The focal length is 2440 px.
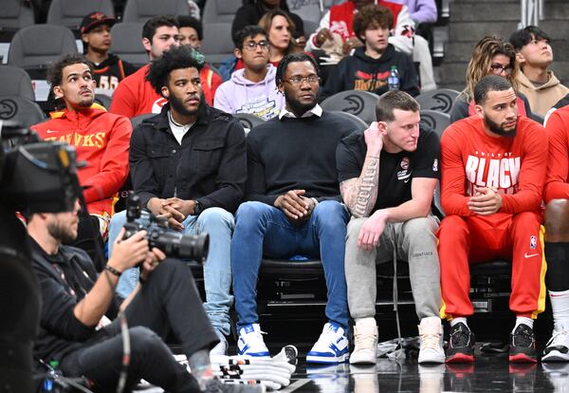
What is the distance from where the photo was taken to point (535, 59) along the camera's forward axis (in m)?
15.8

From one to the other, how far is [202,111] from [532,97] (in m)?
3.01

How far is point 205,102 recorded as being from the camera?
13.7m

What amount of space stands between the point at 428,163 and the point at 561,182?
2.35 feet

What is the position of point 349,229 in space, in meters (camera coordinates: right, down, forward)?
(0.34, 0.17, 12.63)

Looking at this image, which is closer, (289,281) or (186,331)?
(186,331)

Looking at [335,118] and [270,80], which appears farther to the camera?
[270,80]

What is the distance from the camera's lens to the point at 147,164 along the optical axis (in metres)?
13.6

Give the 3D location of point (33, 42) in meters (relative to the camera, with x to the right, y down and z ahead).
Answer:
(-2.13, -1.31, 20.67)

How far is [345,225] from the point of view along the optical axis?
12875 millimetres

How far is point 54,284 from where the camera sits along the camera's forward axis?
8.77m

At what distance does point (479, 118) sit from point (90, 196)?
233 cm

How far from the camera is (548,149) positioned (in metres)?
13.1

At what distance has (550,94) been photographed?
15875mm

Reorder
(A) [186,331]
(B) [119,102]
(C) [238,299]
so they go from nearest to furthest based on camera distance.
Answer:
(A) [186,331]
(C) [238,299]
(B) [119,102]

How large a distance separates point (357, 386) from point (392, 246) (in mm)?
2170

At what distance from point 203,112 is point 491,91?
1782mm

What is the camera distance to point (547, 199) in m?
12.9

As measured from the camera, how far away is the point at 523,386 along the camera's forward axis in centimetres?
1052

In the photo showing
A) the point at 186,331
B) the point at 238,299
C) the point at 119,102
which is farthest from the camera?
the point at 119,102

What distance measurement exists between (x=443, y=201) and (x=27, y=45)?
853 centimetres

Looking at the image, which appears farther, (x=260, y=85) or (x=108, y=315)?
(x=260, y=85)

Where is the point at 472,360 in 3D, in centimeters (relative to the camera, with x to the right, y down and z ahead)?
(94, 82, 1219)
